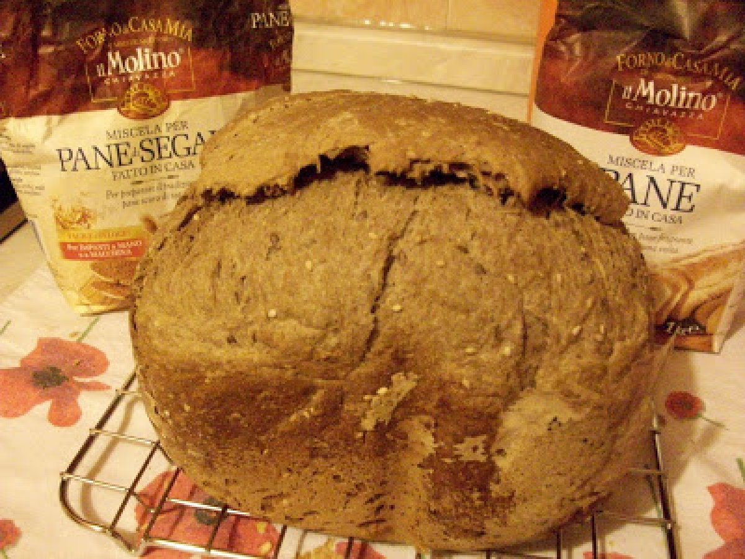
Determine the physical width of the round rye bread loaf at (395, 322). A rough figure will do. ~0.19 m
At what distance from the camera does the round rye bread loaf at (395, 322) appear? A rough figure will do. ~0.37 m
